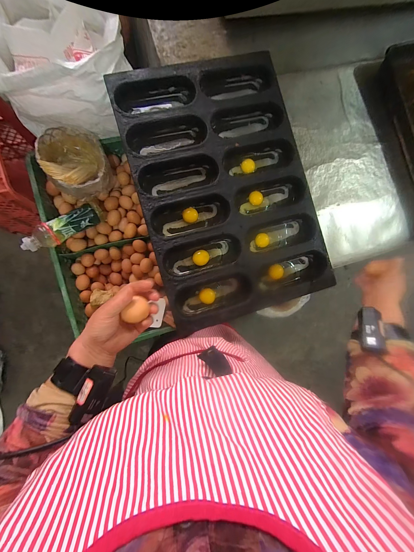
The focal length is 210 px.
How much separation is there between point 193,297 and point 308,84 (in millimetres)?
661

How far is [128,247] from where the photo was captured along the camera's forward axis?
728 mm

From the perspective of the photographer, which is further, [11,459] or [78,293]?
[78,293]

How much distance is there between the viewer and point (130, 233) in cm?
71.8

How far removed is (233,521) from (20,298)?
4.497 ft

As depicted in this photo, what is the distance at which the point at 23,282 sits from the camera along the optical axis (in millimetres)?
1124

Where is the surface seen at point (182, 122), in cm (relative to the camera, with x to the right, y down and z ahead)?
(-5.8, -36.1, 50.0)

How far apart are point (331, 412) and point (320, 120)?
701mm

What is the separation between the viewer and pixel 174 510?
0.145 m

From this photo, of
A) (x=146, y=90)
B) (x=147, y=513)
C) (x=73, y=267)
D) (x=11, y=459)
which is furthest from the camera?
(x=73, y=267)

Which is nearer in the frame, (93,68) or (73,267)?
(93,68)

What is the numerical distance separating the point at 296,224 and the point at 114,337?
48.9cm

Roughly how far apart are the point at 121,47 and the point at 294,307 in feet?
3.700

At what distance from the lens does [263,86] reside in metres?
0.543

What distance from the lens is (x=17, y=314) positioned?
3.545 feet

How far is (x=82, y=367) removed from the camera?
11.73 inches

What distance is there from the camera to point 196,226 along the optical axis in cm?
51.5

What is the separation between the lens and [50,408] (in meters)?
0.270

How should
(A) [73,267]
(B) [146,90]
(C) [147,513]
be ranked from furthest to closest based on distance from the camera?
(A) [73,267] → (B) [146,90] → (C) [147,513]

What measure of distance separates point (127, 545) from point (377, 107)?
3.255 ft

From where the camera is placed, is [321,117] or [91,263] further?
[91,263]

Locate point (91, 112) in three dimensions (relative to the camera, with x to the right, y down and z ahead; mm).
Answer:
(-325, -460, 594)

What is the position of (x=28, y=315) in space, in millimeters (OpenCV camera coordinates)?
(-935, 205, 1107)
